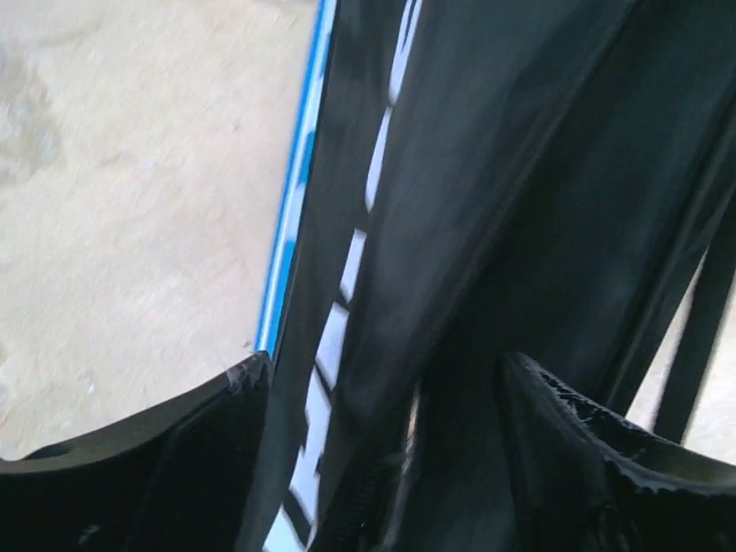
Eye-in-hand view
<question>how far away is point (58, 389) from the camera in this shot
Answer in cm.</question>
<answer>27.1 cm.</answer>
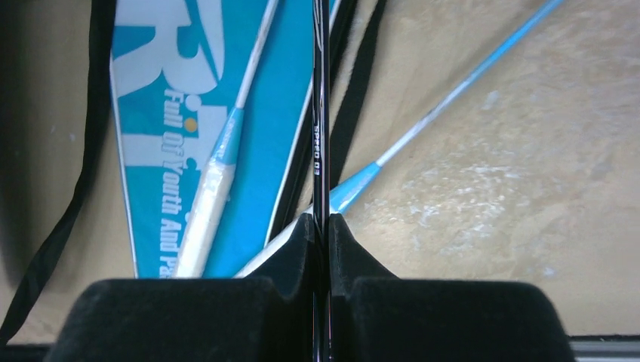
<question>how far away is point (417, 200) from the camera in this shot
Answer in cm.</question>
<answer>27.1 cm.</answer>
